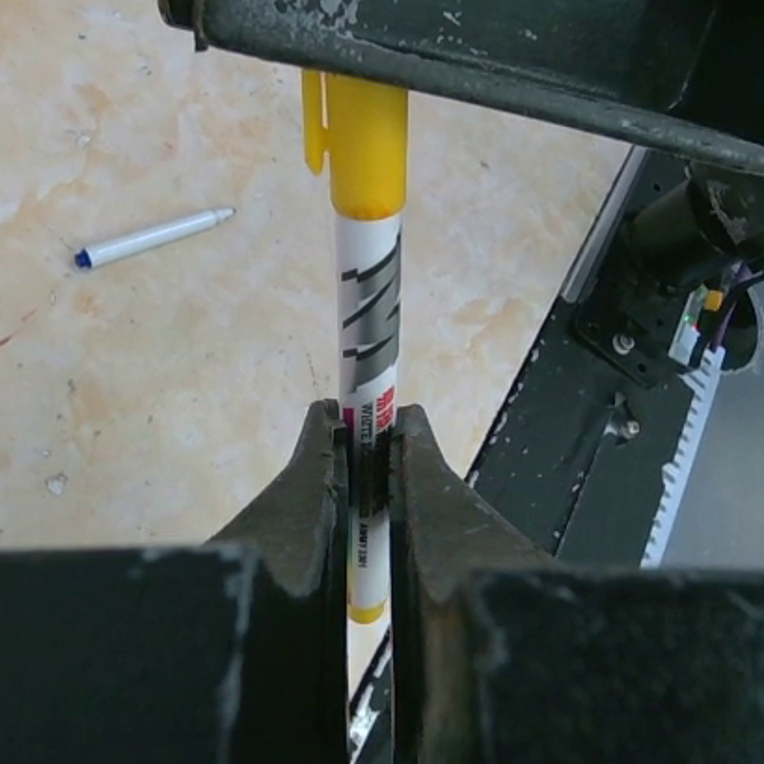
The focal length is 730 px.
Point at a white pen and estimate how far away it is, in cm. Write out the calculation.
Position in the image: (110, 252)
Edge pixels: (75, 262), (233, 210)
Size in the image = sqrt((233 - 75)**2 + (262 - 210)**2) = 166 px
Real size ~ 8.3 cm
Distance from the camera = focal length * real size / size in the image = 730 * 8.3 / 166 = 36.5 cm
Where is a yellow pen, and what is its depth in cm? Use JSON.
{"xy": [354, 118], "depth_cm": 9.9}
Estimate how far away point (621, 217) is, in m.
0.50
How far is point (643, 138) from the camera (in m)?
0.10
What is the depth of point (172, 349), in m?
0.35
